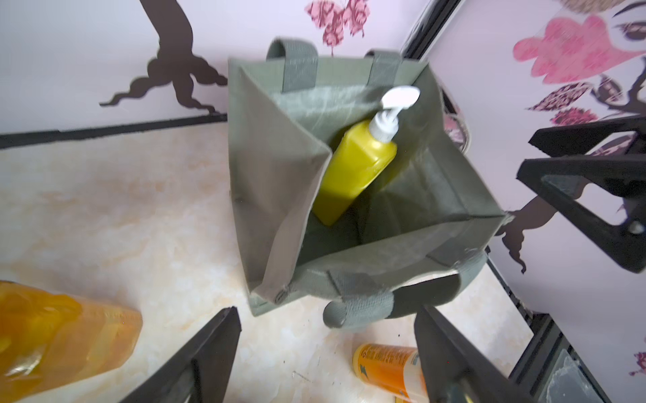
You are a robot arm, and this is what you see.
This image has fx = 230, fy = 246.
**Question:** Along the approach axis only, how far from the fingertips to the yellow AXE pump bottle at column 353, row 171 in inches?
**Answer:** 9.6 inches.

**Question:** I need to center on the yellow AXE pump bottle at column 353, row 171. Shift left or right?
**Answer:** Right.

